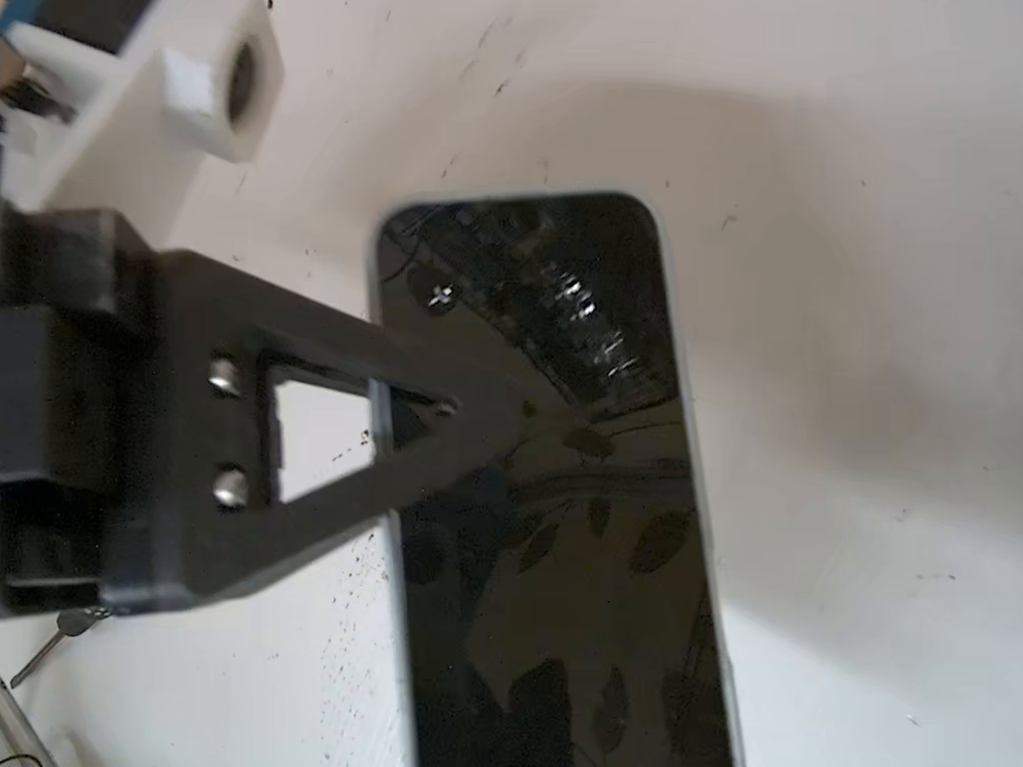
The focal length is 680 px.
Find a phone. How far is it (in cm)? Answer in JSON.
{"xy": [550, 537], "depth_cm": 17.0}
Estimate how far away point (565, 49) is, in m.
0.290
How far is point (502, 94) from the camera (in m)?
0.305
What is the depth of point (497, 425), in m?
0.164
